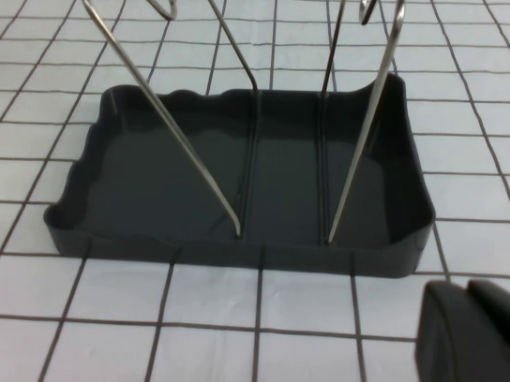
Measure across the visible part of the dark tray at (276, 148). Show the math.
Actual span ≈ 21.9 cm
Edge pixels: (83, 156), (422, 178)
Span in the image = √((422 - 83)² + (178 - 156)²) = 340 px
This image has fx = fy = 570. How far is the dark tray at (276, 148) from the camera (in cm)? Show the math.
Depth = focal length × actual span / span in the image = 570 × 21.9 / 340 = 36.7 cm
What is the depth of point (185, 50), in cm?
49.3
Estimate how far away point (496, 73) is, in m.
0.467
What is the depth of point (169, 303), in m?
0.301
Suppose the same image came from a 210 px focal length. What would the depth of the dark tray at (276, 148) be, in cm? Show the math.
Depth = focal length × actual span / span in the image = 210 × 21.9 / 340 = 13.5 cm
